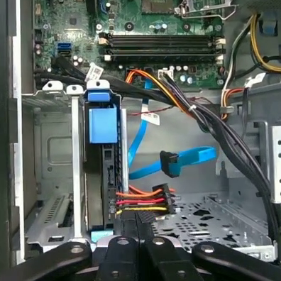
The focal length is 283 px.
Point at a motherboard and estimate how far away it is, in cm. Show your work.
Position in the image: (162, 5)
Edge pixels: (35, 16), (221, 16)
Span in the image = 221 − 35 = 186 px
Real span ≈ 23.4 cm
Distance = focal length × real span ÷ span in the image = 283 × 23.4 ÷ 186 = 35.6 cm
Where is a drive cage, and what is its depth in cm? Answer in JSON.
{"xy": [76, 168], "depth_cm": 21.5}
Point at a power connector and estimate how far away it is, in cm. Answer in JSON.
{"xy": [167, 199], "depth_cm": 22.8}
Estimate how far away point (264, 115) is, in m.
0.29
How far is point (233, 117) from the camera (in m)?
0.34
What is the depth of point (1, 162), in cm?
19.2
